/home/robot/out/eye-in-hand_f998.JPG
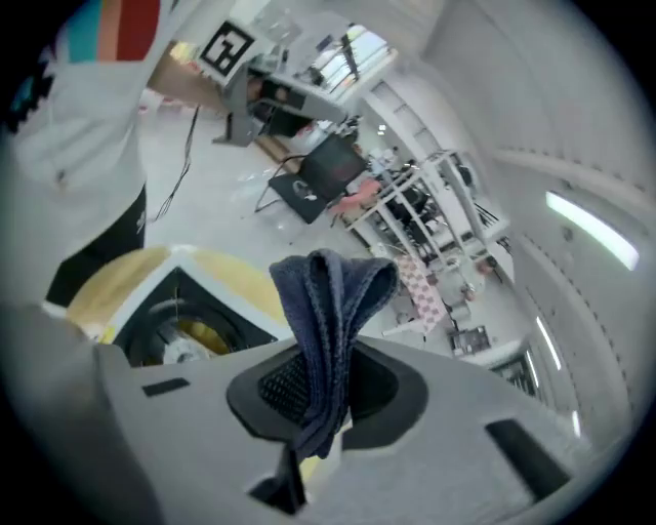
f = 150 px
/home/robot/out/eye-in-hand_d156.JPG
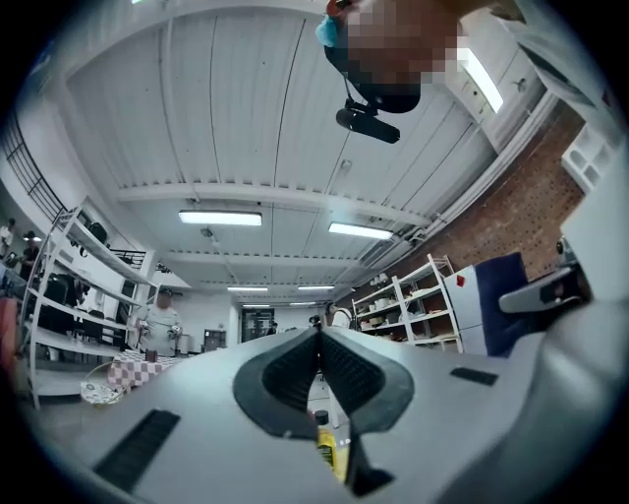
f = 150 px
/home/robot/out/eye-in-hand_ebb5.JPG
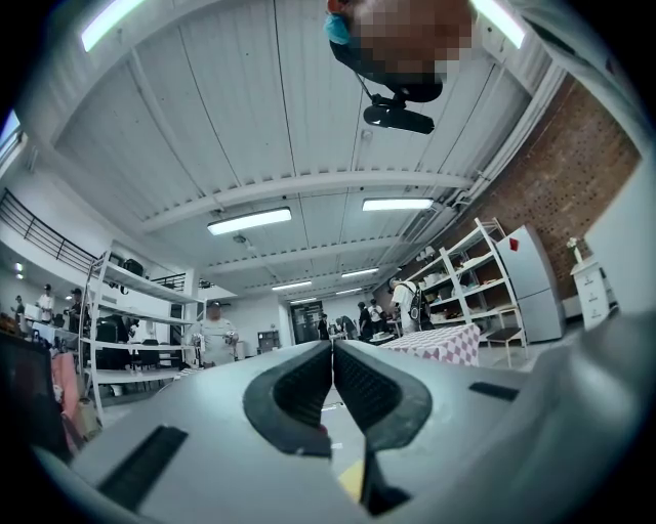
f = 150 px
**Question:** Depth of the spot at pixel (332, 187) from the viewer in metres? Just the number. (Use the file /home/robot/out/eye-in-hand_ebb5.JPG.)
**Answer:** 1.88

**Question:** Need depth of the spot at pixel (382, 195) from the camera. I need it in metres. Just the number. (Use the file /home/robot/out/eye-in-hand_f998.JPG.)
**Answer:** 2.75

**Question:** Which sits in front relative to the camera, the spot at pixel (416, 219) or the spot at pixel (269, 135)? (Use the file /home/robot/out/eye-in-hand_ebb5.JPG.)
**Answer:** spot at pixel (269, 135)

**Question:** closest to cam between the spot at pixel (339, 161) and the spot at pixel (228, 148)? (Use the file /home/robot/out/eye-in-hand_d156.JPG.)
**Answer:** spot at pixel (228, 148)

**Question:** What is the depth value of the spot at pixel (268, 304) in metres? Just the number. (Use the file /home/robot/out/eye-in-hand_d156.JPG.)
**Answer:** 5.12

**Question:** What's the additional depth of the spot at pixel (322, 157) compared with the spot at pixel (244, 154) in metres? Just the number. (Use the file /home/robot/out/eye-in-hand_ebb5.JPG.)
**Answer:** 0.29

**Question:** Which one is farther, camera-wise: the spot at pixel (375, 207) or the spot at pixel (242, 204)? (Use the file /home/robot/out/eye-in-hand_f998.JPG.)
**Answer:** spot at pixel (375, 207)

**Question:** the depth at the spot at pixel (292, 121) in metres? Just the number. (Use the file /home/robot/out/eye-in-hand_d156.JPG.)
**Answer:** 1.20

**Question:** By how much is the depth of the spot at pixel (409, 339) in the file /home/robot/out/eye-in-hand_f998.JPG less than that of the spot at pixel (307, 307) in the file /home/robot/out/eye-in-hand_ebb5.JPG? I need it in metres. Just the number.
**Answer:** 3.54

